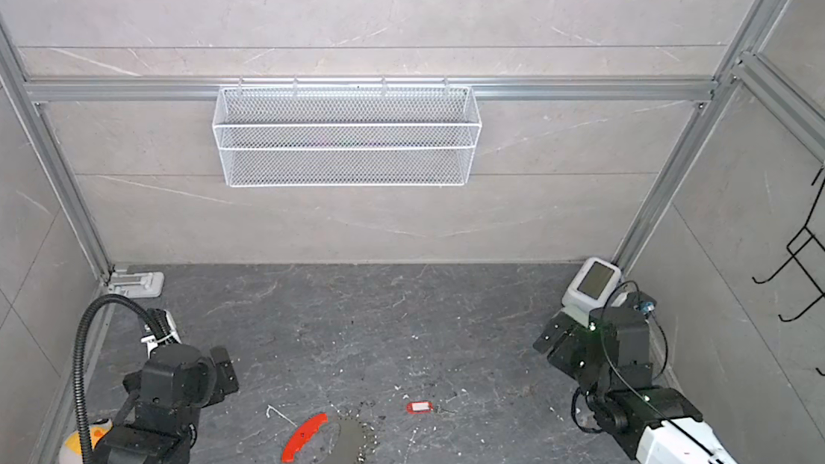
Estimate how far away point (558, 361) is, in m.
0.77
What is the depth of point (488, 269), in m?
1.24
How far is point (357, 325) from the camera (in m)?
1.13
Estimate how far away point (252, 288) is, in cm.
119.7
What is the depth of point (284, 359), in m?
1.07
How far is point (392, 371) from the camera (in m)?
1.06
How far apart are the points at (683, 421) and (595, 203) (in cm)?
71.0
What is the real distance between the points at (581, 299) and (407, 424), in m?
0.47
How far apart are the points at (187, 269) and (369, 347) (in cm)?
45.9
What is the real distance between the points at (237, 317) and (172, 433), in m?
0.56
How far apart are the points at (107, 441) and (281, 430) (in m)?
0.44
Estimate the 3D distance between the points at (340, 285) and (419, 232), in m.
0.21
